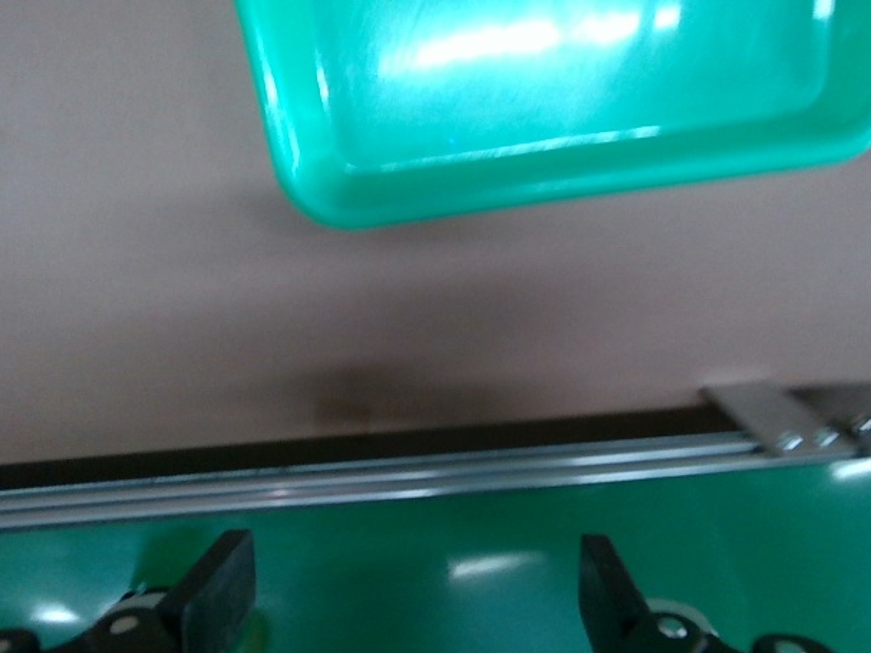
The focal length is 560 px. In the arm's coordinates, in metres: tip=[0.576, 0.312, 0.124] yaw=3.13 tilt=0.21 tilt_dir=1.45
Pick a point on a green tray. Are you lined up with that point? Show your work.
Green tray: pixel (412, 111)
Going straight down, the gripper lands at: (440, 384)
Offset right in the picture ≈ -0.010 m
Offset up in the picture ≈ 0.130 m
Picture right, in the arm's axes = (cos(yaw), sin(yaw)) = (cos(3.13), sin(3.13)) = (-1.000, 0.012)
Picture up, in the arm's axes = (-sin(yaw), cos(yaw)) = (-0.012, -1.000)
Move = offset right * picture right + offset up * picture up = -0.010 * (-1.000, 0.012) + 0.130 * (-0.012, -1.000) = (0.008, -0.130) m
Target = tip + move = (0.576, 0.312) + (0.008, -0.130) = (0.584, 0.182) m
Length of the move = sqrt(0.008^2 + (-0.130)^2) = 0.130 m
Lined up (within 0.02 m)? 0.130 >= 0.02, so no
